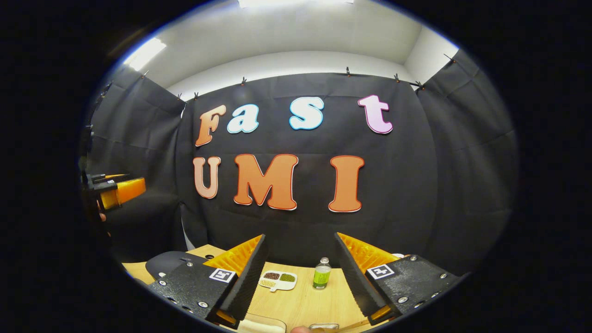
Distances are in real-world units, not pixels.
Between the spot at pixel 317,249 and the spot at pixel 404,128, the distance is 88.9 centimeters.
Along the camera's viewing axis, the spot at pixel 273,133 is 78.2 centimeters out.
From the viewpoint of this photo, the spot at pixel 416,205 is 57.5 centimeters away.
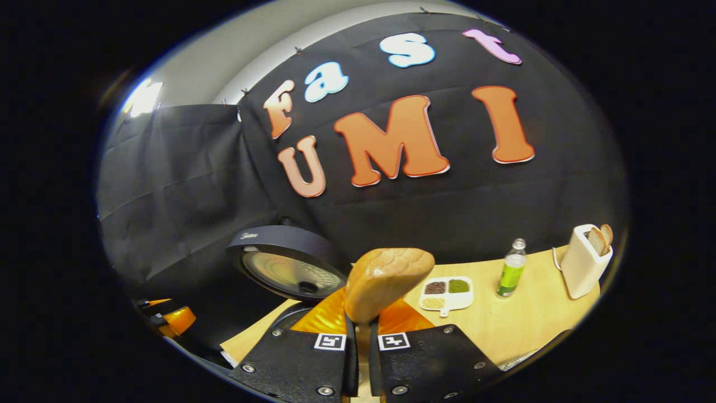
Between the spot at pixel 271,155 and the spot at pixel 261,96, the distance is 45.7 centimeters.
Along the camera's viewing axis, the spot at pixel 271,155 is 87.1 centimeters out.
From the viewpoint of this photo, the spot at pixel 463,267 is 54.3 centimeters away.
